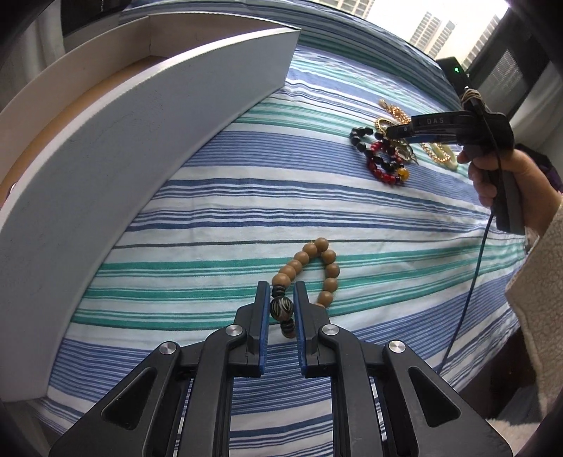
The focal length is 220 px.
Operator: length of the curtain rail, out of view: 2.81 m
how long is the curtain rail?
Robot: 2.81 m
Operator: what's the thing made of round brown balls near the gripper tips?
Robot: it's a string of brown beads that looks like a bracelet.
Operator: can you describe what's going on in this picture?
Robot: a black gripper is reaching over a striped cloth with some beaded jewellery on it, and a big pale open container sits on the left. on the right, a hand holds another black device near a pile of beads and gold-coloured chain. there are tall buildings in the background at the top.
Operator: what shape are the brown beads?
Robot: round, like little balls
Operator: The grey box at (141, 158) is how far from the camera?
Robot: 0.123 meters
